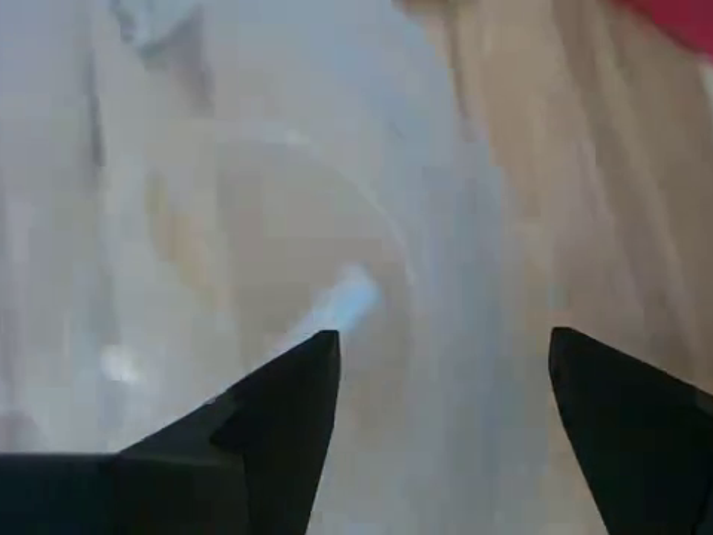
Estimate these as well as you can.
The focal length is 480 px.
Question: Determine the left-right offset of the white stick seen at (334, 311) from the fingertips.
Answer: 2.9cm to the left

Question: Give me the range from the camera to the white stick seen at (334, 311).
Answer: Approx. 13.4cm

